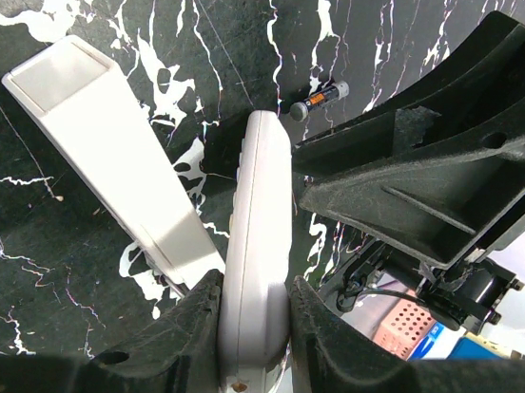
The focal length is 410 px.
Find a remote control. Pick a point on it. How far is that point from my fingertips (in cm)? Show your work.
Where the fingertips would meet: pixel (255, 277), depth ≈ 14.9 cm
Remote control: pixel (261, 187), depth ≈ 15.0 cm
Ahead = object depth - fingertip depth = 15.0 - 14.9 = 0.1 cm
Right of the fingertips ≈ 0.2 cm
Down from the fingertips ≈ -3.3 cm
Total distance = sqrt(ahead^2 + right^2 + down^2) = sqrt(0.1^2 + 0.2^2 + (-3.3)^2) = 3.3 cm
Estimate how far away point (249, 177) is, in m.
0.155
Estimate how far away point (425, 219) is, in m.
0.193
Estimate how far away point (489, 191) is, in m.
0.179
